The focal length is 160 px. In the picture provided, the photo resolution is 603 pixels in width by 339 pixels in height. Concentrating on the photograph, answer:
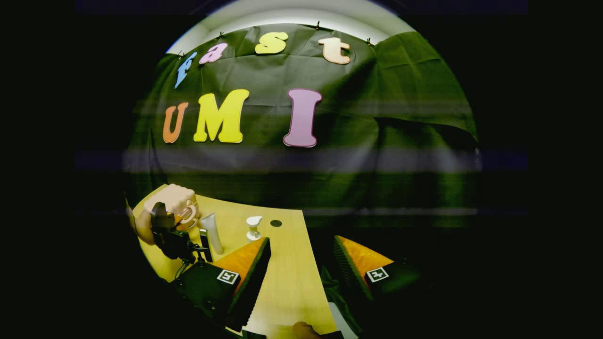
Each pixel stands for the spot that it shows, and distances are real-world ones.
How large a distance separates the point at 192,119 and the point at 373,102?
106.9cm

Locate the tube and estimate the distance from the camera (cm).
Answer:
(212, 231), 39.2 cm

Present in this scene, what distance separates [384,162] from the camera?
0.803m

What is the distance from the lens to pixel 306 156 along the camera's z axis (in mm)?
785

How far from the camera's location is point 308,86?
0.661 metres

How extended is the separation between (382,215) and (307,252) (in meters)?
0.588

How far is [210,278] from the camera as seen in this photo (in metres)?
0.060

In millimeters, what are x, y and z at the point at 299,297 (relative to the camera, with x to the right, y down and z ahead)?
(0, 374, 327)

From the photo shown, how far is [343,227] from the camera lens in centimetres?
96.4

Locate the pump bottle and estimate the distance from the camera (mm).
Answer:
(254, 228), 394 mm

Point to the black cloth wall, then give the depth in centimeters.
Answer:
[330,178], 84.4 centimeters

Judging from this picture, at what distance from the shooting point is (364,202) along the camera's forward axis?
3.037 feet

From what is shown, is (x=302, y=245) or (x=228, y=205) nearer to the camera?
(x=302, y=245)

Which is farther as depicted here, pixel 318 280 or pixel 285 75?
pixel 285 75

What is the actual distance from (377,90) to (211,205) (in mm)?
1246

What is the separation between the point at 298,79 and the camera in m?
0.643

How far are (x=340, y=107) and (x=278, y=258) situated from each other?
0.856 m

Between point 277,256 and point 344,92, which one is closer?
point 277,256

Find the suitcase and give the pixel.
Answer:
(170, 198)

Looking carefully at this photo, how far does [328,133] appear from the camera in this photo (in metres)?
0.761

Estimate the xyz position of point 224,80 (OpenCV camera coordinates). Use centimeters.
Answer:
(-42.8, -66.0, 60.7)
